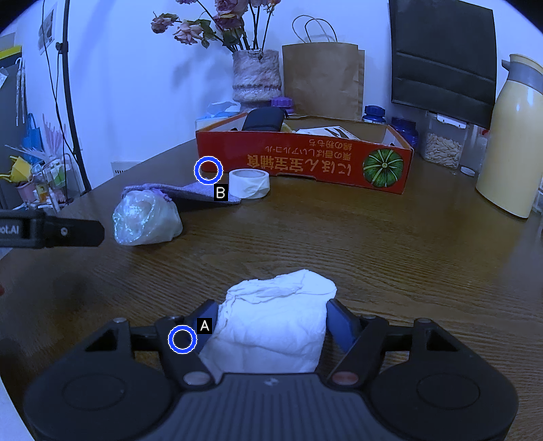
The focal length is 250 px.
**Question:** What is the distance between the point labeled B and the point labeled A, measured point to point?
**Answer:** Roughly 0.363 m.

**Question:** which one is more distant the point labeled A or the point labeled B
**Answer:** The point labeled B.

